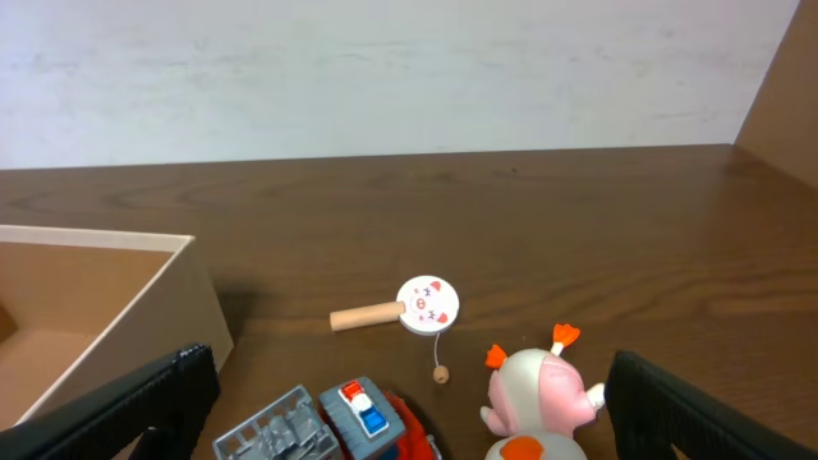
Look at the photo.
Question: Measure how far the wooden stick is from the gripper's fingertips. Report lengths in mm.
Answer: 234

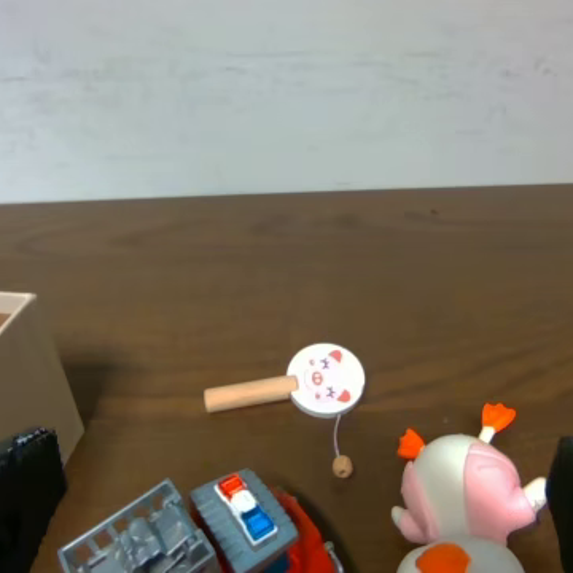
Question: Measure how far the wooden stick is from the gripper's fingertips. Report lengths in mm.
Answer: 234

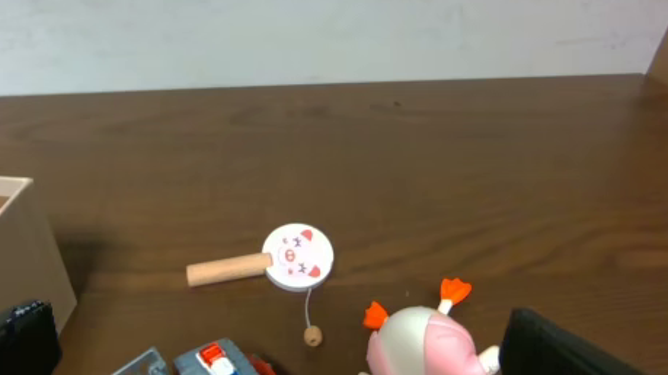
Question: Measure how far the wooden stick near 242,266 is from the gripper's fingertips. Report lengths in mm.
Answer: 234

